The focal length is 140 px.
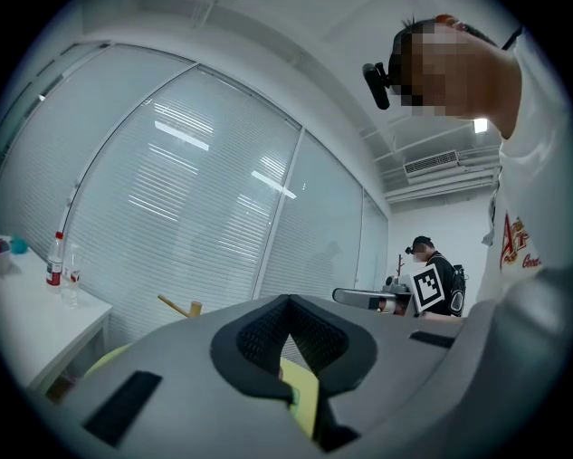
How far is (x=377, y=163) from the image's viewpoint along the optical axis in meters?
2.22

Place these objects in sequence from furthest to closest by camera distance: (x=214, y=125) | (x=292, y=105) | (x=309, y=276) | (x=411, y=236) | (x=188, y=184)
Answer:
(x=411, y=236) → (x=292, y=105) → (x=309, y=276) → (x=214, y=125) → (x=188, y=184)

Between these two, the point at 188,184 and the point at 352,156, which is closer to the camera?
the point at 188,184

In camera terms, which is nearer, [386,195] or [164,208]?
[164,208]

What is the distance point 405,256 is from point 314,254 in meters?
2.02

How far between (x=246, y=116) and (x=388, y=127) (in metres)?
2.13

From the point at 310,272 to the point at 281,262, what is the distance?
0.848 feet

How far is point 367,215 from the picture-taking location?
1620 mm

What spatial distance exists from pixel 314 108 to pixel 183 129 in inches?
56.26

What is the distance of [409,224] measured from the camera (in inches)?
80.00

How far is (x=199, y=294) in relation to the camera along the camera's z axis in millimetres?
563

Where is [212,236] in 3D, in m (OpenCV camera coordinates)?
(-0.370, 0.036, 0.632)

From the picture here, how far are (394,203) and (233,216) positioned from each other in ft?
10.16

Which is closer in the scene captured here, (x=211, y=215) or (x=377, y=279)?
(x=211, y=215)

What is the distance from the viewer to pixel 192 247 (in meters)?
0.57

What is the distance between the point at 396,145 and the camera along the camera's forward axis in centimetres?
171.0

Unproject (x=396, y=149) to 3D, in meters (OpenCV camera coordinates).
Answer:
(1.755, -1.281, 1.658)

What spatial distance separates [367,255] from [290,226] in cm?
119.0

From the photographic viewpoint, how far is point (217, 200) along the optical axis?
661mm

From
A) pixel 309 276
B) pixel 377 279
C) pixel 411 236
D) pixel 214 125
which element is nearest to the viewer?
pixel 214 125

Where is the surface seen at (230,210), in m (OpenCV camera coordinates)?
(-0.299, -0.102, 0.695)

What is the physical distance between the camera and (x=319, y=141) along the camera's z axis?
1.19 meters

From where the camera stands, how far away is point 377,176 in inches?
82.86
